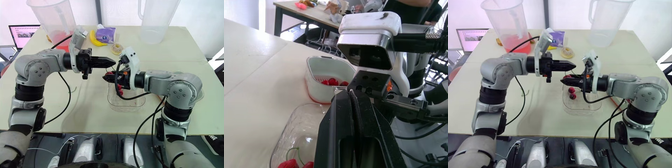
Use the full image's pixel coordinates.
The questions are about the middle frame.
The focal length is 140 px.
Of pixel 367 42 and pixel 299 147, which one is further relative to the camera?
pixel 299 147

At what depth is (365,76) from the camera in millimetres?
134

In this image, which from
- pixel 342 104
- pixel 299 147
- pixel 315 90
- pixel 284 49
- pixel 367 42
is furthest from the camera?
pixel 284 49

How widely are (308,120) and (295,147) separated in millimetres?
67

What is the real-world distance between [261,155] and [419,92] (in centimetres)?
30.0

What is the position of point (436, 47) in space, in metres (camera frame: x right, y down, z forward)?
(0.064, -0.024, 0.087)

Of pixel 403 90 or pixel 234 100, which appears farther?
pixel 234 100

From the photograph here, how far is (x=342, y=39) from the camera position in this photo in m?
0.102

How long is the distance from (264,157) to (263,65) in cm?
29.9

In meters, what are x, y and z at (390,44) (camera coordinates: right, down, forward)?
(0.037, -0.027, 0.093)

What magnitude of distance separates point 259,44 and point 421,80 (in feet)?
1.809

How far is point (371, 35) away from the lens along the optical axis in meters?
0.092

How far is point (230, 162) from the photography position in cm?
21.2

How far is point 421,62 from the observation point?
0.735ft

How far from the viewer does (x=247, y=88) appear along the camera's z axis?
13.40 inches

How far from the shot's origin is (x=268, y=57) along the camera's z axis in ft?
1.568

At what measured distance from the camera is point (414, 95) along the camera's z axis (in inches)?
10.08

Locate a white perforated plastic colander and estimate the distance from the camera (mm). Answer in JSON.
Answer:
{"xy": [315, 84], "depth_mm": 338}
